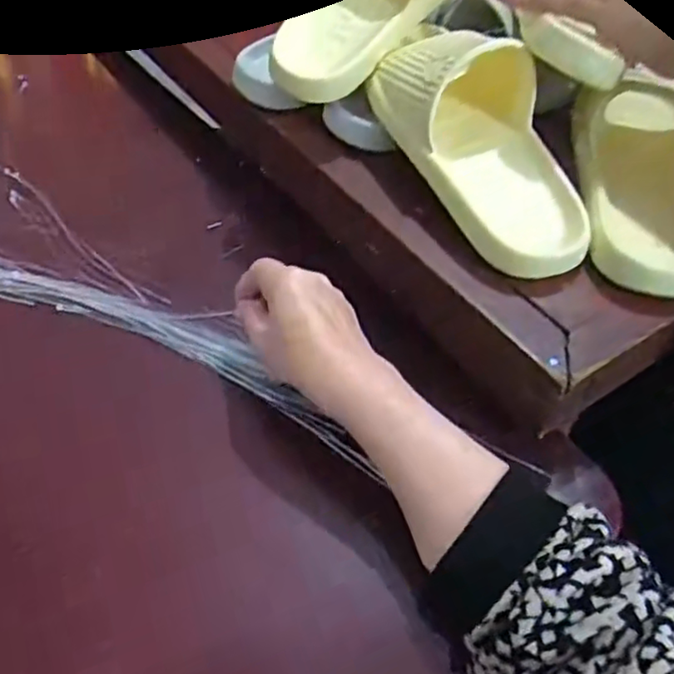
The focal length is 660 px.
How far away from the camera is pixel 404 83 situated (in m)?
0.50

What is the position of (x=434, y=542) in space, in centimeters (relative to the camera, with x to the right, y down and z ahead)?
(5.5, 11.6, 37.5)

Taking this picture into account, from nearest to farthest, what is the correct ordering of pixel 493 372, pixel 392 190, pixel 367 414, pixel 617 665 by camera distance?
pixel 617 665
pixel 367 414
pixel 493 372
pixel 392 190

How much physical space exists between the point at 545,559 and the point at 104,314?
1.258ft

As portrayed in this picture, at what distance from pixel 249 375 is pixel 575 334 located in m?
0.23

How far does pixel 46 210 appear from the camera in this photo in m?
0.62

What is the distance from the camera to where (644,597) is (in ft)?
1.07

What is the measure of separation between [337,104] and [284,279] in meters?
0.20

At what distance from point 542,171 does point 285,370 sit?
244mm

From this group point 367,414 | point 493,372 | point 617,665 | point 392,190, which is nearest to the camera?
point 617,665

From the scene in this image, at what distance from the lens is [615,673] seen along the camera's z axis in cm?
30.7

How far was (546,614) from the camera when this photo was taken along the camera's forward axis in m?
0.33

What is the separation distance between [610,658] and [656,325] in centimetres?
21.6

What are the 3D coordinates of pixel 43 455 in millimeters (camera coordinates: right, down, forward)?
(-247, 100, 557)

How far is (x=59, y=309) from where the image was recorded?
0.55m

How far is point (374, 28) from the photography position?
20.83 inches

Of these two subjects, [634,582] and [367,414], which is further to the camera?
[367,414]

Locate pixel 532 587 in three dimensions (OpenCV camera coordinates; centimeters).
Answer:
(9.7, 12.5, 33.0)

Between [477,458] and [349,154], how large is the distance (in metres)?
0.28

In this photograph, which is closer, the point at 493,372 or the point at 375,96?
the point at 493,372

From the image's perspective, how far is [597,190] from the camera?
0.50m

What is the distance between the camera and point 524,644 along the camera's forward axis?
328 millimetres

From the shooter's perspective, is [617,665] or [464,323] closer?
[617,665]
